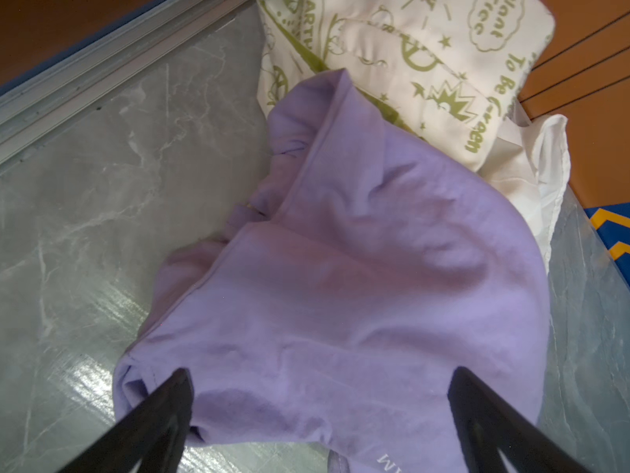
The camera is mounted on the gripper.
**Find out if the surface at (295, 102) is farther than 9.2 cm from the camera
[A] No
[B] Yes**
B

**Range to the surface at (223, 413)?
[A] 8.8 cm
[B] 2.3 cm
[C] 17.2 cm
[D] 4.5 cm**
C

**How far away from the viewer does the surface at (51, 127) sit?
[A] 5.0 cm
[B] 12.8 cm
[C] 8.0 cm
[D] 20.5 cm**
D

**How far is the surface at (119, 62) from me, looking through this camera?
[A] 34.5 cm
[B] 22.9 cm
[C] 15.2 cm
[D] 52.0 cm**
B

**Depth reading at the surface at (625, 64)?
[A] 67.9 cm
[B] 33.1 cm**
B

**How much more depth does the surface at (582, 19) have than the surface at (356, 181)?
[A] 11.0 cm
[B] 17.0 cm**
B

